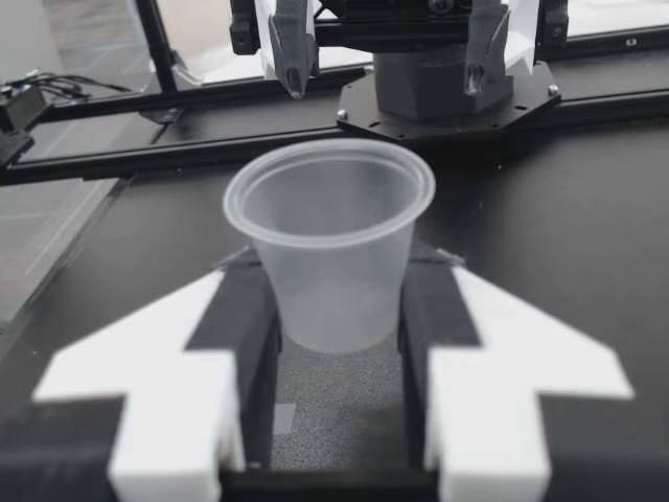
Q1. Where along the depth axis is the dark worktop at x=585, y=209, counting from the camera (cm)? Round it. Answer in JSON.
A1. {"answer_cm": 47}

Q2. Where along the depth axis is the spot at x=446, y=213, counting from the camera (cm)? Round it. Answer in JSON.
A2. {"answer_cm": 50}

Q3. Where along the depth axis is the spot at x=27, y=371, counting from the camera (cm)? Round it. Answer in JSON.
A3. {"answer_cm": 42}

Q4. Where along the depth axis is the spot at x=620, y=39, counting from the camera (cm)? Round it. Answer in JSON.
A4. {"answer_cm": 69}

